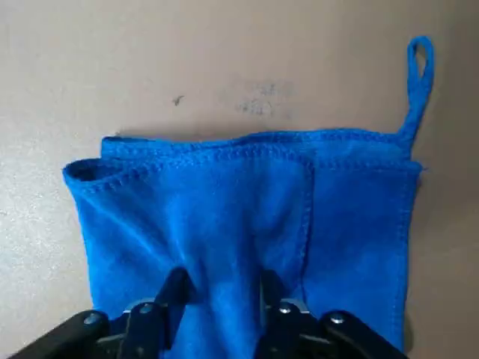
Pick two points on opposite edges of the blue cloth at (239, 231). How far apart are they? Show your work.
Actual size ~ 16.9 cm
Edges: (88, 266), (414, 191)
Size in the image = sqrt((414 - 88)**2 + (266 - 191)**2) = 335 px
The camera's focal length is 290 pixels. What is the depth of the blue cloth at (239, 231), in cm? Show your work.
Depth = focal length * actual size / size in the image = 290 * 16.9 / 335 = 14.6 cm
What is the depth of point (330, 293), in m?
0.16
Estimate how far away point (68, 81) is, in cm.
13.7
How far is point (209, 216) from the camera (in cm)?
13.6
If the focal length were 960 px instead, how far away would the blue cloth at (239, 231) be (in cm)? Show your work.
Depth = focal length * actual size / size in the image = 960 * 16.9 / 335 = 48.4 cm
